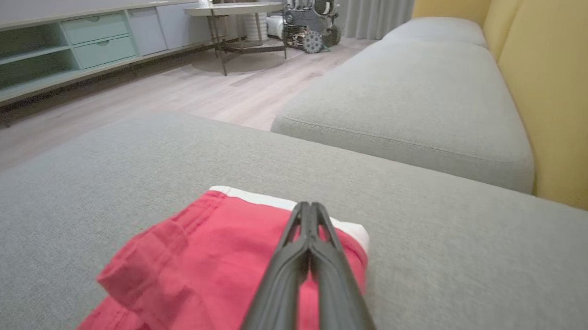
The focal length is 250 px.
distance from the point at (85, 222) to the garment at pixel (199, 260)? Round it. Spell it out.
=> twenty centimetres
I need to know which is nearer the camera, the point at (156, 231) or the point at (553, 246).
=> the point at (156, 231)
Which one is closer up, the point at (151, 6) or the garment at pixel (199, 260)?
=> the garment at pixel (199, 260)
